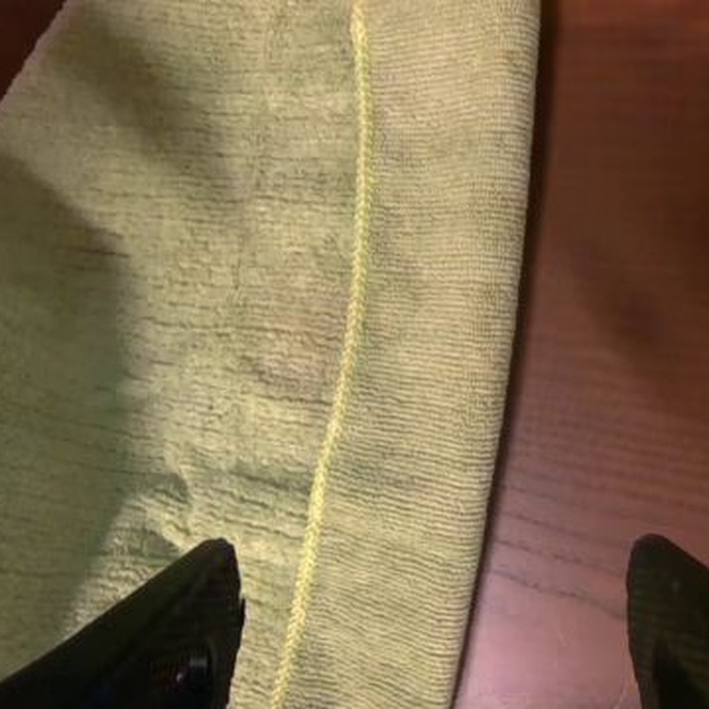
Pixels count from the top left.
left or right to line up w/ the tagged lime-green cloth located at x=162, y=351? left
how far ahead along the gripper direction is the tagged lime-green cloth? 13.5 cm
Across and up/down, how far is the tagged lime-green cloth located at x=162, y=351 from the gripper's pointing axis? left 9.5 cm, down 2.3 cm
